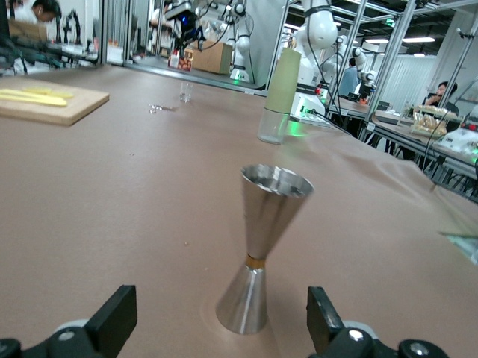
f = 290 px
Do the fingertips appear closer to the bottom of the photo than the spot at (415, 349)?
No.
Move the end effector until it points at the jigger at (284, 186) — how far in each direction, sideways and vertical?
4.0 cm to the right and 5.6 cm up.
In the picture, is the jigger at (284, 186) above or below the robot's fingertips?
Above.
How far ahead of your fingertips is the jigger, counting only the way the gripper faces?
4.0 cm.
